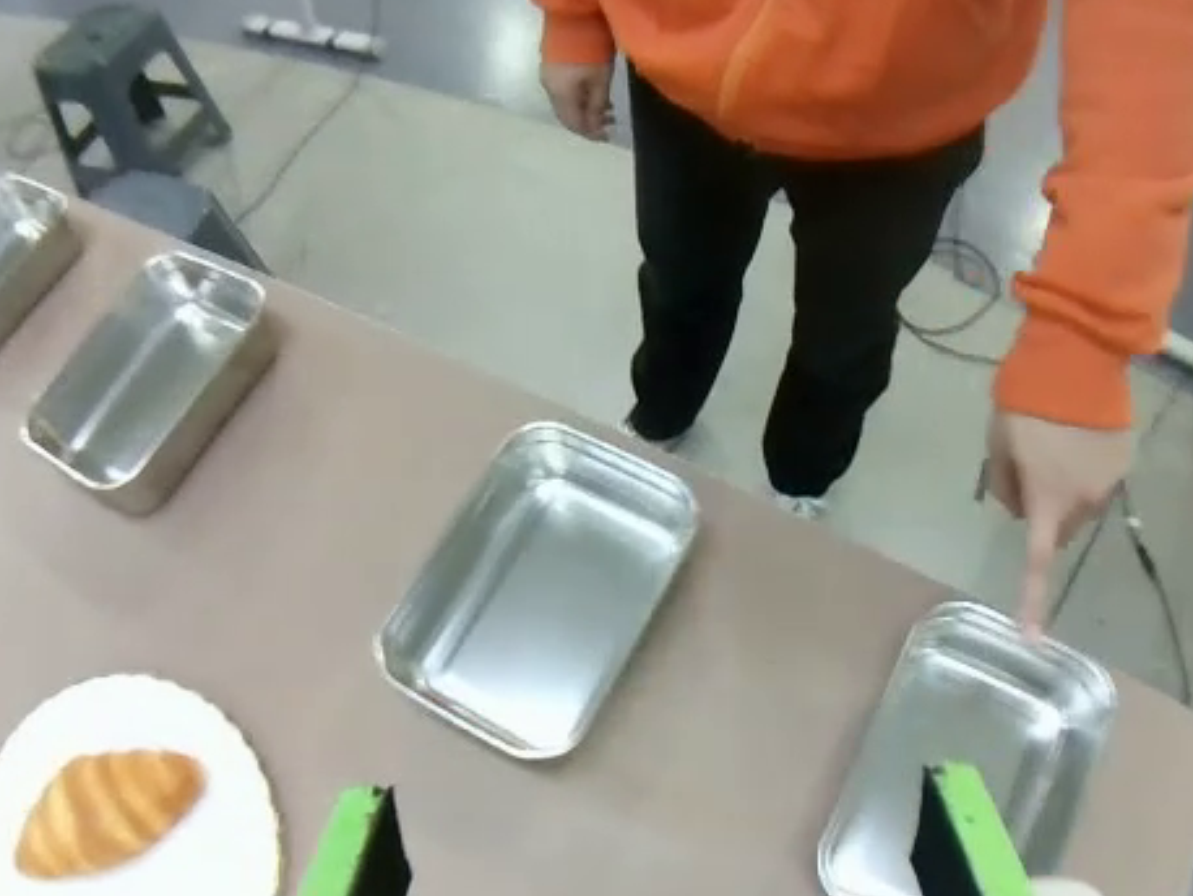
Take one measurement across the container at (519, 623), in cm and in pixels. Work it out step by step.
Physical size ~ 12.7 cm
Edge pixels: (448, 532), (635, 642)
Size in the image = sqrt((635 - 448)**2 + (642 - 532)**2) = 217 px
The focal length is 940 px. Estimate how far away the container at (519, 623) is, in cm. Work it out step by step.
Distance = focal length * physical size / size in the image = 940 * 12.7 / 217 = 55.0 cm
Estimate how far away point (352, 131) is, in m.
2.072
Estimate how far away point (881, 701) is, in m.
0.482
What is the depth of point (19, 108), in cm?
224.6
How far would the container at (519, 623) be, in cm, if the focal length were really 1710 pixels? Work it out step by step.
Distance = focal length * physical size / size in the image = 1710 * 12.7 / 217 = 100.1 cm
